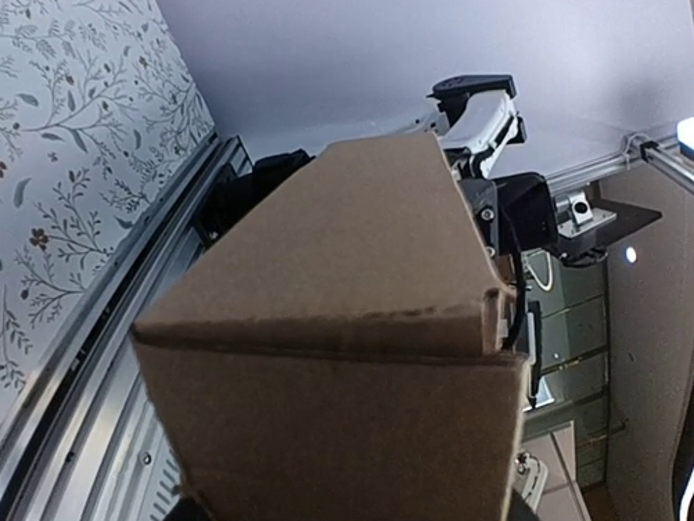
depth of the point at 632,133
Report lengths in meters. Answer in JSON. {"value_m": 0.803}
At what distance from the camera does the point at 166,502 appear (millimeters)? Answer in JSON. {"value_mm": 335}
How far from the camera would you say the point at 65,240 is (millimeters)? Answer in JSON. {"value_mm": 333}
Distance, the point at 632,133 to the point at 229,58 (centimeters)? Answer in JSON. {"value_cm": 77.7}
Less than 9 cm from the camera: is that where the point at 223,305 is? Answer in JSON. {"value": true}
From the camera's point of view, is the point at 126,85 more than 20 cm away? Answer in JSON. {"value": true}
